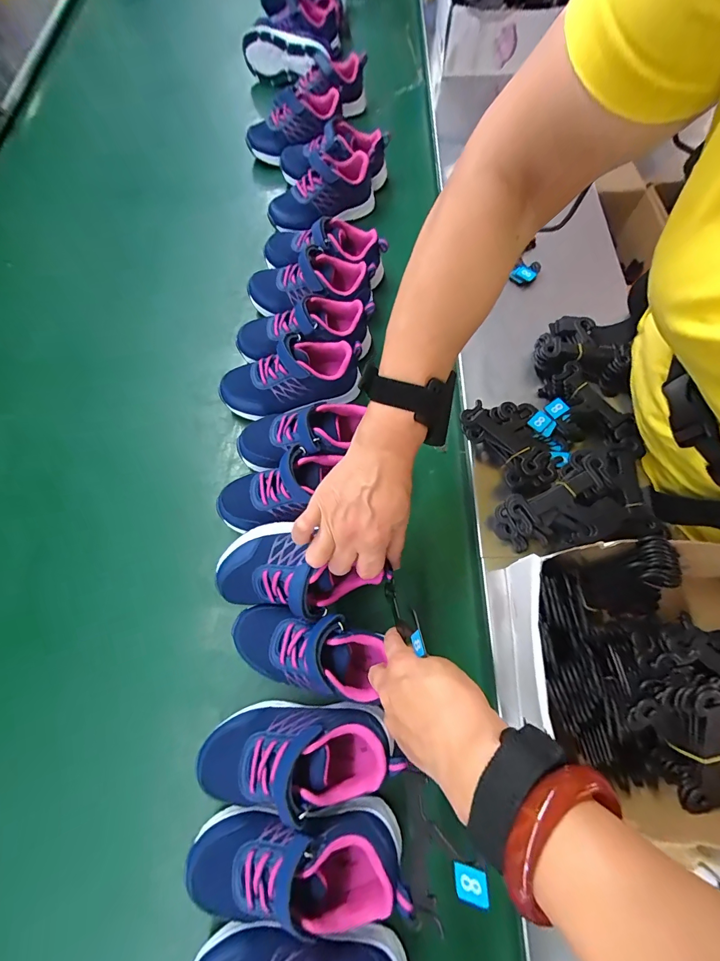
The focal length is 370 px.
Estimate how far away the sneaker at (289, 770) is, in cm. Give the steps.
Edge pixels: (201, 789), (379, 718)
Physical size parallel to the image plane ≈ 16.3 cm
Size in pixels = √((379 − 201)² + (789 − 718)²) = 192 px
Depth = focal length × physical size ÷ size in pixels = 370 × 16.3 ÷ 192 = 31.4 cm
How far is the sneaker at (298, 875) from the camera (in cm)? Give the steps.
Edge pixels: (185, 878), (400, 864)
Physical size parallel to the image plane ≈ 17.5 cm
Size in pixels = √((400 − 185)² + (878 − 864)²) = 215 px
Depth = focal length × physical size ÷ size in pixels = 370 × 17.5 ÷ 215 = 30.1 cm
